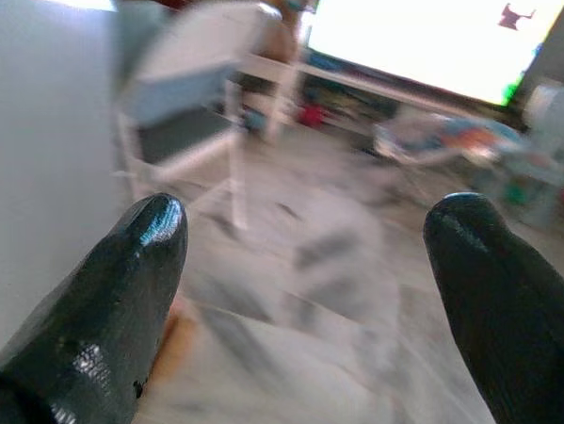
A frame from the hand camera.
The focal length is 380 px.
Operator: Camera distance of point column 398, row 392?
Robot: 0.944 meters.
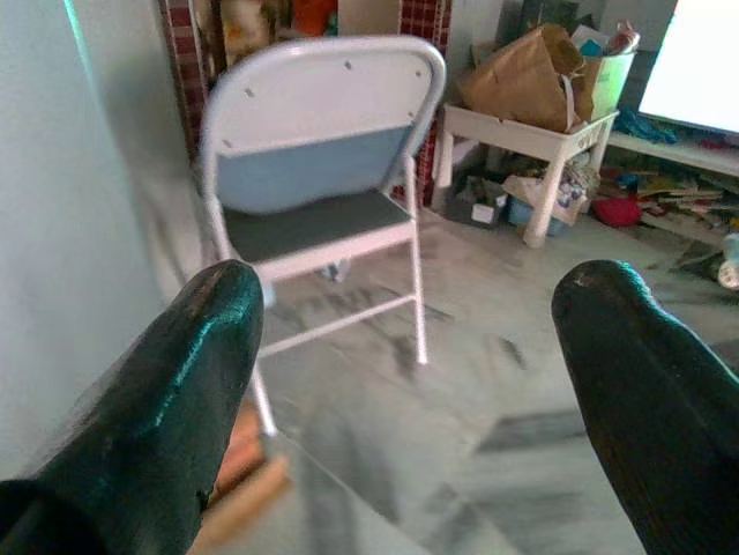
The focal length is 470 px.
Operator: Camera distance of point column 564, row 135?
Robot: 1.358 meters.
